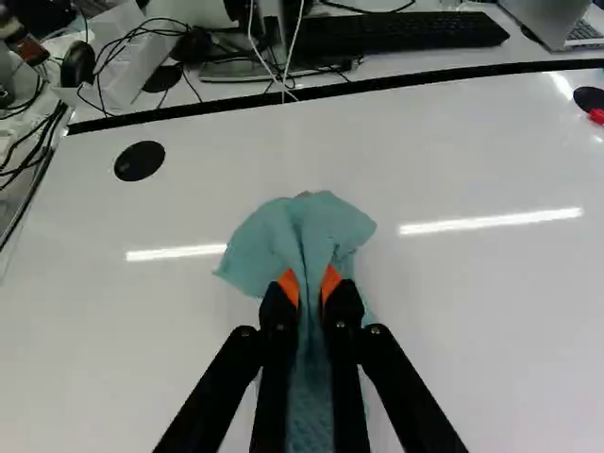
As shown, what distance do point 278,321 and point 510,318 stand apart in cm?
28.5

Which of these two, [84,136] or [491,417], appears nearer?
[491,417]

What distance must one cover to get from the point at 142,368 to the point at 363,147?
42.3 centimetres

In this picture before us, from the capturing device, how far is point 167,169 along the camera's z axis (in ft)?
1.250

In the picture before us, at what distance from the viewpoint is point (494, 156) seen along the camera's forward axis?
13.71 inches

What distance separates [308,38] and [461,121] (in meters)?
0.334

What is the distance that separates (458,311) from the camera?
0.851 ft

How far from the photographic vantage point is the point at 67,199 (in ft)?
1.184

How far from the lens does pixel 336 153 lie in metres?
0.371

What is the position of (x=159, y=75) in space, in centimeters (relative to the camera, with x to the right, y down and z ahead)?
(-32.5, -34.6, 47.6)

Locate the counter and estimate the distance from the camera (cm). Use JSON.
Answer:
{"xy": [471, 312], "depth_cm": 25.8}

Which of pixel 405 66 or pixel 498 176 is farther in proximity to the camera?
pixel 405 66

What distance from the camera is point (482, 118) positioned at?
38.1 cm

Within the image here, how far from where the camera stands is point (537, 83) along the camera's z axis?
1.340 feet

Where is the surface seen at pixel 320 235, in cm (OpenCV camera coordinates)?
(0.7, 0.0, 16.5)

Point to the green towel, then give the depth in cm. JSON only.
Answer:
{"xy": [303, 231], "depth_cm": 16.7}

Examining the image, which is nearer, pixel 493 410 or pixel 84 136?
pixel 493 410

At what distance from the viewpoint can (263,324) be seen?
120 millimetres

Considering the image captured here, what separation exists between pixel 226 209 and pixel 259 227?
18.1 centimetres
